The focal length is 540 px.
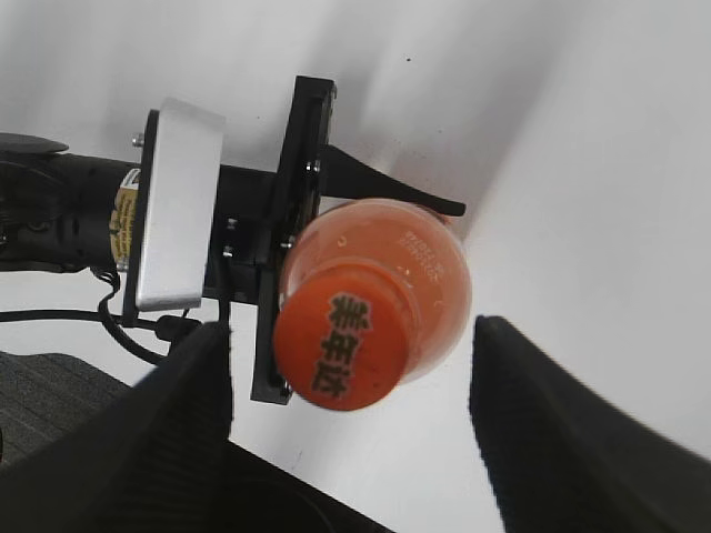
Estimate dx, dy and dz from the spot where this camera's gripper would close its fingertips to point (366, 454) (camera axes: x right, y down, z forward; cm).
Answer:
(0.6, 11.5, 24.6)

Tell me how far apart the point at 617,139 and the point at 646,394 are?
154mm

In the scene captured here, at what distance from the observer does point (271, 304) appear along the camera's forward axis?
0.26 metres

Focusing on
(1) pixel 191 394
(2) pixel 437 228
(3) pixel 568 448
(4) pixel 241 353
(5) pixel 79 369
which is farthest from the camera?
(5) pixel 79 369

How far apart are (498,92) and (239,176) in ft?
0.57

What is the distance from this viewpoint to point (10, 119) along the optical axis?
39.5 cm

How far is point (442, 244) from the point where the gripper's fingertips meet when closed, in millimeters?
57

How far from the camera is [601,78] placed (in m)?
0.32

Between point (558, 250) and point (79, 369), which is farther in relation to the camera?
point (79, 369)

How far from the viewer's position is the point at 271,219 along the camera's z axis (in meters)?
0.24

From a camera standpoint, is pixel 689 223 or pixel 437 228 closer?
pixel 437 228

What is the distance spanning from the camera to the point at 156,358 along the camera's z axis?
31.0 centimetres

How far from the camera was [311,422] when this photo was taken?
373 millimetres

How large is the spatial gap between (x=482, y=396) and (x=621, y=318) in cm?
25.5

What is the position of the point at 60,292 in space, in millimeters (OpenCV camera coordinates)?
(-215, 34, 397)

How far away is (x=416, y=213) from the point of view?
171 mm

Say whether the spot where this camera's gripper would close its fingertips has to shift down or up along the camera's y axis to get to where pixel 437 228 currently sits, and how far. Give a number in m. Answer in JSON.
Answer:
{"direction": "up", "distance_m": 0.031}

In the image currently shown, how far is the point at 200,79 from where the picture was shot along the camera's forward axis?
367mm

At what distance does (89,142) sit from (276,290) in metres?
0.22

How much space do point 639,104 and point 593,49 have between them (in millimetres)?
42

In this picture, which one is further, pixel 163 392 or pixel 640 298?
pixel 640 298

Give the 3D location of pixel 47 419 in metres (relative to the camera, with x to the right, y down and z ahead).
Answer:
(-0.683, 0.381, 1.208)

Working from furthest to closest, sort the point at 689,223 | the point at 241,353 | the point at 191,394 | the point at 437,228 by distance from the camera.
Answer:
1. the point at 241,353
2. the point at 689,223
3. the point at 437,228
4. the point at 191,394

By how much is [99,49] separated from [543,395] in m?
0.39

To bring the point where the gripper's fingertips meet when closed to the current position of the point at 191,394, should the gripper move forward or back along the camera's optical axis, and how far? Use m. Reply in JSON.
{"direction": "back", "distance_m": 0.027}

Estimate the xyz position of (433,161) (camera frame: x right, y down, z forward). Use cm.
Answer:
(4.8, -5.3, 34.4)

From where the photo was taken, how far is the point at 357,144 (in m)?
0.35
